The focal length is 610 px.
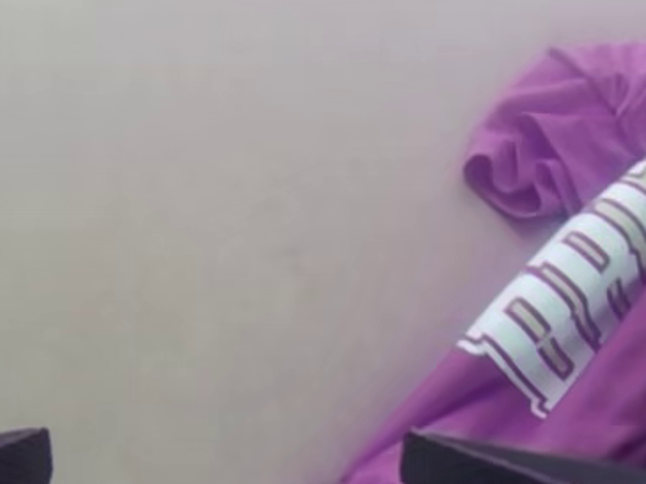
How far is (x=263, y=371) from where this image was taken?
253mm

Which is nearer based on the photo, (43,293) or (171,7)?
(43,293)

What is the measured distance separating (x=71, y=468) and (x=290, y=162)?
0.572 ft

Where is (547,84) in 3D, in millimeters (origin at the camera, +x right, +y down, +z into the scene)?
(145, -101, 364)

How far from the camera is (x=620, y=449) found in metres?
0.23

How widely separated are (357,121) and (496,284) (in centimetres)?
11.1

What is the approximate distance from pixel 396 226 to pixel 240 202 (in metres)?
0.08

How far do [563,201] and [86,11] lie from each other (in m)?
0.29

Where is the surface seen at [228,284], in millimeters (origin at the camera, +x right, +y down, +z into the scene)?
(-41, 19, 264)

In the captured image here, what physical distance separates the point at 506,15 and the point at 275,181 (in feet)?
0.77

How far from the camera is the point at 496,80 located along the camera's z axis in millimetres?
369

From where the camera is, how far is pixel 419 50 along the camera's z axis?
360 mm

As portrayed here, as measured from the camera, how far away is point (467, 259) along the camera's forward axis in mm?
306

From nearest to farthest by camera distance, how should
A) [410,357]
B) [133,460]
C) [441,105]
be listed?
[133,460] < [410,357] < [441,105]

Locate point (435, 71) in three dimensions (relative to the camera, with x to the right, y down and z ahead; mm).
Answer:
(70, -102, 355)

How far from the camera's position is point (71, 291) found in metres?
0.24

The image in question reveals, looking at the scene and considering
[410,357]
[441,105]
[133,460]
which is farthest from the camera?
[441,105]

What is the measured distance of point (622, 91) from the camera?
0.36 metres

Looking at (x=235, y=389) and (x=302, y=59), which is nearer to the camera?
(x=235, y=389)

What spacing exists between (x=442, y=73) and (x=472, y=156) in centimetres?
6.1

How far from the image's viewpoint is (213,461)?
0.761ft

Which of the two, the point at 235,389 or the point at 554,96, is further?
the point at 554,96

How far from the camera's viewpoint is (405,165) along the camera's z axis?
318mm
